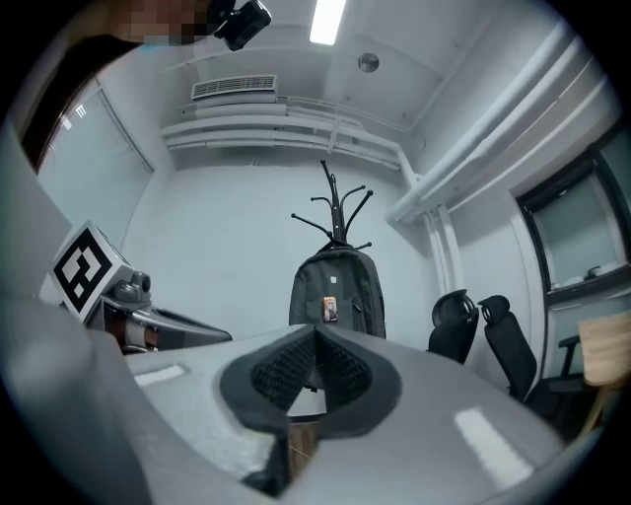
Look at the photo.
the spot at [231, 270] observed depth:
45.6in.
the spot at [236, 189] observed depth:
55.5in.
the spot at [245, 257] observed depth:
47.8in.
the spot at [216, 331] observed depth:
5.0in.
